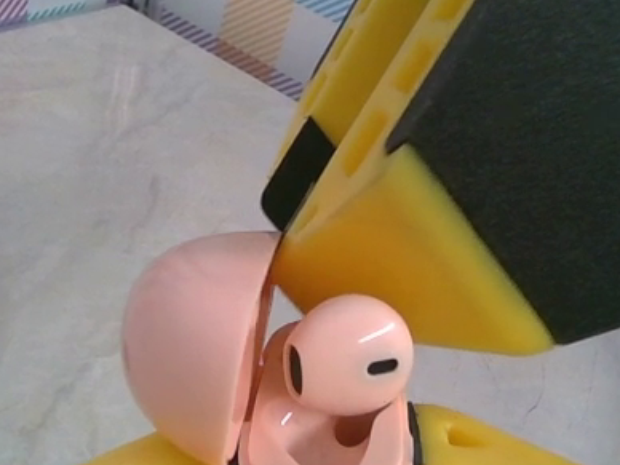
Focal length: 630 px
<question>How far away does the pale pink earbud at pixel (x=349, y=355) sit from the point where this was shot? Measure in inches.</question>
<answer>Close to 2.8 in.</answer>
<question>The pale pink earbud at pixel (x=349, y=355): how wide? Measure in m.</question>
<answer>Something like 0.015 m.</answer>
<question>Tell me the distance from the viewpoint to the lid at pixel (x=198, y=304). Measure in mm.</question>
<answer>About 71 mm.</answer>
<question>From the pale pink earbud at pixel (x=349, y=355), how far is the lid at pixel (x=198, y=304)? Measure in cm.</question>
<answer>About 1.8 cm.</answer>
